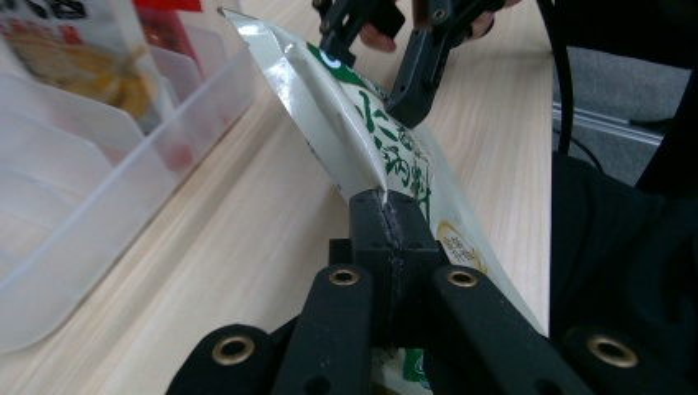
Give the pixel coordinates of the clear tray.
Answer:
[99,165]

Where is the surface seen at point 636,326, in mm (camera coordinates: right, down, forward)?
(185, 83, 228)

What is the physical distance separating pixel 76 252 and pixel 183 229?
56 millimetres

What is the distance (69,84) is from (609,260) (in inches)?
14.15

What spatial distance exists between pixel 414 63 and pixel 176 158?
5.62 inches

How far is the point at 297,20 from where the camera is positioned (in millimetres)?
350

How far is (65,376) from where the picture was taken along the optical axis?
160mm

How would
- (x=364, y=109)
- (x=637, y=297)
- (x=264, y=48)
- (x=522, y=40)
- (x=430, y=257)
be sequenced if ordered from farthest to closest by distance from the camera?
(x=522, y=40)
(x=637, y=297)
(x=364, y=109)
(x=264, y=48)
(x=430, y=257)

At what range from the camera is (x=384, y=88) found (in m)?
0.288

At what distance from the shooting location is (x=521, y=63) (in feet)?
1.029

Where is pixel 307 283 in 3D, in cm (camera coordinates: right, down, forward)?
(-2.2, 4.5, 18.9)

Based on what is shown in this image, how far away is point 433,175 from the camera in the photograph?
0.580ft

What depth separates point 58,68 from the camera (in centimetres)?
17.6

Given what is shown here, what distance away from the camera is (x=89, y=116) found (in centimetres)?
18.4

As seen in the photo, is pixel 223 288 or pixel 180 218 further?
pixel 180 218

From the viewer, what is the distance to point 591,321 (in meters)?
0.243

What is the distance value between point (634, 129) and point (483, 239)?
4.115 ft

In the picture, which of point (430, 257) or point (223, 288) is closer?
point (430, 257)
